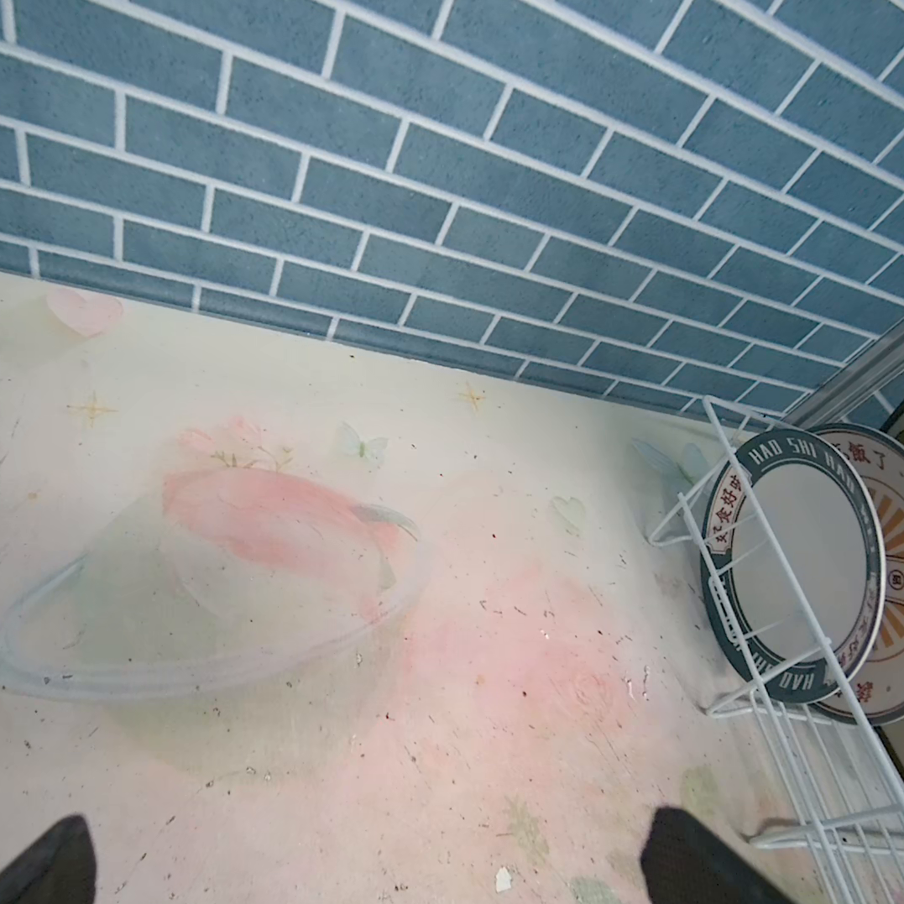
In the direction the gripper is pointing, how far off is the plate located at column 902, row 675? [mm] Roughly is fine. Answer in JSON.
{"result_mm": 207}
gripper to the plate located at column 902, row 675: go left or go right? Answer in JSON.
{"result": "right"}
